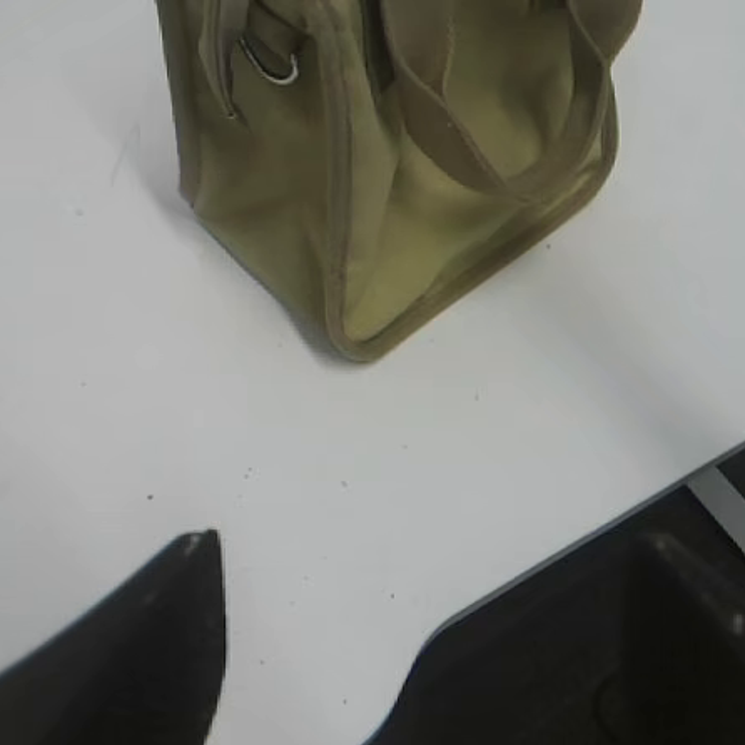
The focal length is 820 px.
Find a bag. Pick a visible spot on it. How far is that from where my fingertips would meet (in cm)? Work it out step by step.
Where the fingertips would meet: at (423, 589), depth ≈ 12.0 cm
Bag: at (380, 151), depth ≈ 34.1 cm
Ahead = object depth - fingertip depth = 34.1 - 12.0 = 22.1 cm
Right of the fingertips ≈ -1.4 cm
Down from the fingertips ≈ -12.4 cm
Distance = sqrt(ahead^2 + right^2 + down^2) = sqrt(22.1^2 + (-1.4)^2 + (-12.4)^2) = 25.4 cm
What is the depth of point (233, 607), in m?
0.33
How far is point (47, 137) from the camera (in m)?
0.48
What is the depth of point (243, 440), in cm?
37.6
